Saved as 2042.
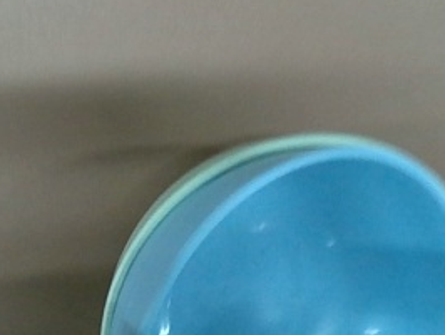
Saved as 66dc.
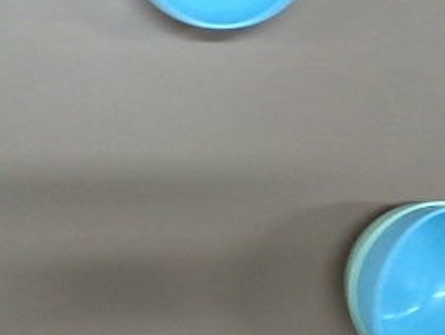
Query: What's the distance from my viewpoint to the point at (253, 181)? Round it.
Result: 0.53 m
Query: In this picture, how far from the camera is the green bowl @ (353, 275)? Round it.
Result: 0.52 m
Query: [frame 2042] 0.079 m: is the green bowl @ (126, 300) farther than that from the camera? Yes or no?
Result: yes
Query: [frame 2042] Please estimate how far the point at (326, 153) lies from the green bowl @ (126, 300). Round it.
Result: 0.08 m
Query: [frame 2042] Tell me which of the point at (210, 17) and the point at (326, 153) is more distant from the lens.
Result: the point at (210, 17)
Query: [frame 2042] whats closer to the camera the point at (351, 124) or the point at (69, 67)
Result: the point at (69, 67)
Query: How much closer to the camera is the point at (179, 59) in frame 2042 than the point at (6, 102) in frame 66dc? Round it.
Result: 0.24 m
